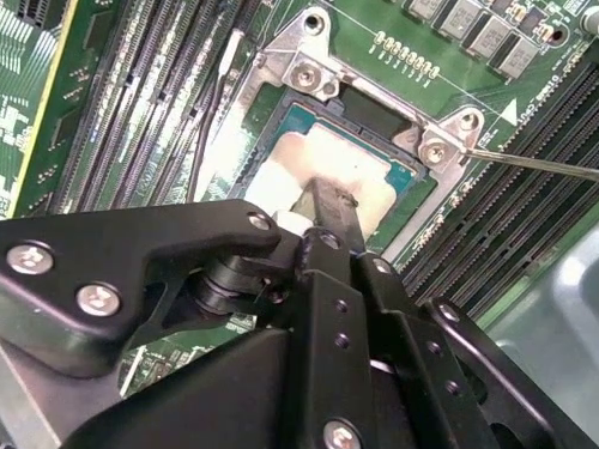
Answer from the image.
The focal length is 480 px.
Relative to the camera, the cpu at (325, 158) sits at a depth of 14.8 cm.
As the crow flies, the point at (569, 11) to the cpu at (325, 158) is 8.0 cm.
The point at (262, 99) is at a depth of 14.6 cm.
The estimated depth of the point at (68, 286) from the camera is 6.6 cm.
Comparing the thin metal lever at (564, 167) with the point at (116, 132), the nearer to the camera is the thin metal lever at (564, 167).
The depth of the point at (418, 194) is 16.2 cm.
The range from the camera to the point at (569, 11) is 13.4 cm.
